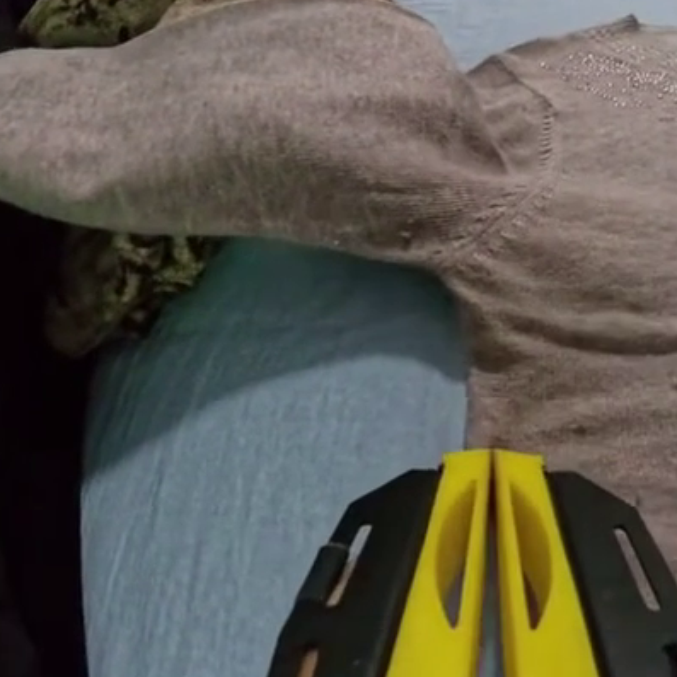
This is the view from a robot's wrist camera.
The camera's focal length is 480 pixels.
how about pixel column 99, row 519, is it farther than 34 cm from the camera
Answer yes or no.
No
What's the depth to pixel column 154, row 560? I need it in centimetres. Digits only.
20.3
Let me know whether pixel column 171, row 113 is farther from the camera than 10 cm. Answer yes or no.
Yes
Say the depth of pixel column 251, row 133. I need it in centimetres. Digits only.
20.2
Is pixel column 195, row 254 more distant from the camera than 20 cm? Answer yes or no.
Yes
